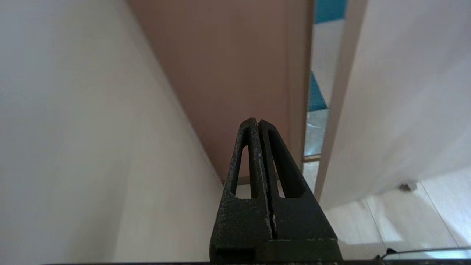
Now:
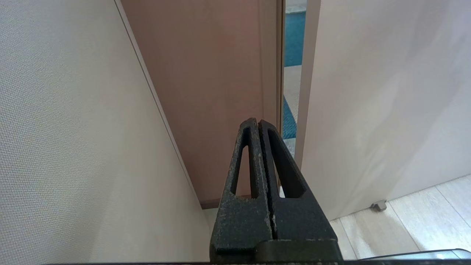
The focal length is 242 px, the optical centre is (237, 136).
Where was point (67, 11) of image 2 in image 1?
[63, 39]
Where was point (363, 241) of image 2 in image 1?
[388, 222]
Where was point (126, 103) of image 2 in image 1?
[140, 117]
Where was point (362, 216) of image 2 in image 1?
[389, 196]
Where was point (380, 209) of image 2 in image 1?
[410, 189]
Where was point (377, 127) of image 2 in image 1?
[416, 114]
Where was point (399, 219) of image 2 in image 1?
[429, 200]
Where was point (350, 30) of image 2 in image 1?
[397, 14]
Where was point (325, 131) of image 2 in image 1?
[356, 122]
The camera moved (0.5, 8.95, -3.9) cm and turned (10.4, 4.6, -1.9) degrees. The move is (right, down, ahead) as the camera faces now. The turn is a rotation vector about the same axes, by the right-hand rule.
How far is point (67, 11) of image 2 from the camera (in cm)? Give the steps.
Same point in image 1: (63, 39)
Lens distortion: small
Without the rotation = (63, 39) rotated by (-10.4, -4.6, 1.9) degrees = (46, 77)
Shift in y = 77 - 11 = 66 px
Pixels from centre = 77 - 136 = -59 px
Depth = (focal length * move down - pixels from centre * move ahead) / shift = (242 * 8.95 - (-59) * (-3.9)) / 66 = (2165.9 - 230.1) / 66 = 1935.8 / 66 = 29.3 cm
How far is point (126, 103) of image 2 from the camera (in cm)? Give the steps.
Same point in image 1: (140, 117)
Lens distortion: small
Without the rotation = (140, 117) rotated by (-10.4, -4.6, 1.9) degrees = (116, 158)
Shift in y = 158 - 103 = 55 px
Pixels from centre = 158 - 136 = 22 px
Depth = (focal length * move down - pixels from centre * move ahead) / shift = (242 * 8.95 - 22 * (-3.9)) / 55 = (2165.9 - (-85.8)) / 55 = 2251.7 / 55 = 40.9 cm
